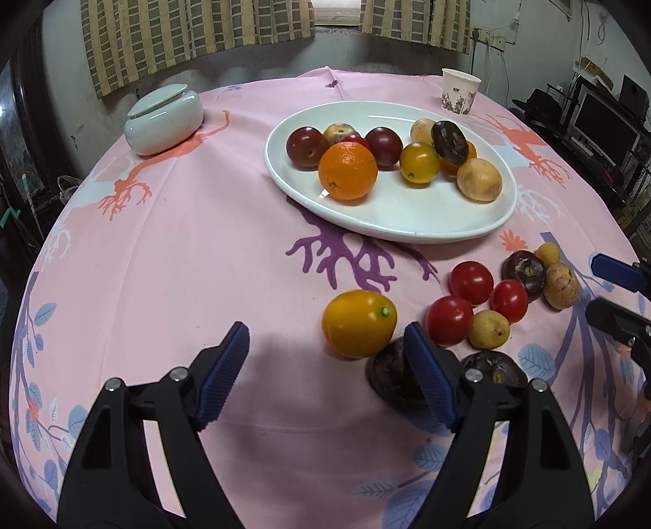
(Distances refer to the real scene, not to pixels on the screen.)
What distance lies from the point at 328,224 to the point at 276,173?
56 mm

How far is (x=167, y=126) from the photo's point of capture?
10.41 inches

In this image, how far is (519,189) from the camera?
226 mm

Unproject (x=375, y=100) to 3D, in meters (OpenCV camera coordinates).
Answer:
(0.084, -0.262, 0.351)

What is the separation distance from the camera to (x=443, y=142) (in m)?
0.183

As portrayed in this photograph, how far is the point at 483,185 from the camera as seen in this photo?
0.596 ft

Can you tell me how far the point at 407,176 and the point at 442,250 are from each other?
0.237 feet

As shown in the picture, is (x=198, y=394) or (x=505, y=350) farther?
(x=505, y=350)

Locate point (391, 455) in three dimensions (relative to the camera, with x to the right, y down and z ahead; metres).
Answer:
(0.035, 0.105, 0.099)

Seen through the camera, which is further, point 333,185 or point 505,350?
point 333,185

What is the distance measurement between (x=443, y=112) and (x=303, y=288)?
391mm

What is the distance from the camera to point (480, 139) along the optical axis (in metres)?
0.234

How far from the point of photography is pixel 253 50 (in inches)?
26.12

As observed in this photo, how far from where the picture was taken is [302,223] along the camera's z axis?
7.23 inches

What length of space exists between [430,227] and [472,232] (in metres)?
0.044

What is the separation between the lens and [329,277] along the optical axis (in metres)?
0.166

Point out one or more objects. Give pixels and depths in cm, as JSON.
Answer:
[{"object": "smooth white oval plate", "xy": [503, 212], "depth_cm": 16.3}, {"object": "pink cloth", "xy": [183, 251], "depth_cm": 17.8}]

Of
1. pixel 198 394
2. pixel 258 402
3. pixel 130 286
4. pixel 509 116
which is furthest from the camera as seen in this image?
pixel 509 116
